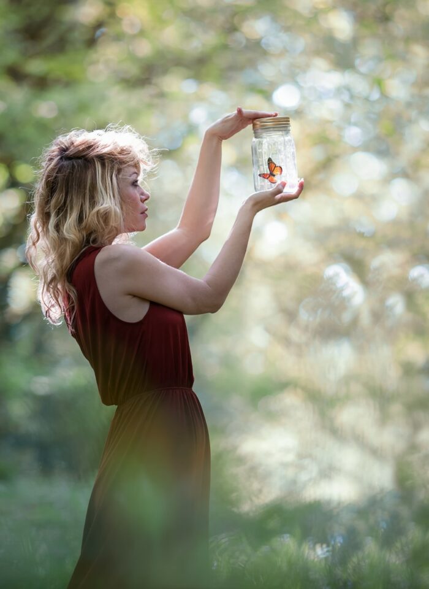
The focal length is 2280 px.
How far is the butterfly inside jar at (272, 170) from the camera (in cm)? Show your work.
Opposite edges: (270, 157), (259, 177)
True size ≈ 5.2 cm
Size in the image = √((270 − 259)² + (177 − 157)²) = 23 px
Distance from the camera = focal length × true size ÷ size in the image = 2280 × 5.2 ÷ 23 = 515.5 cm
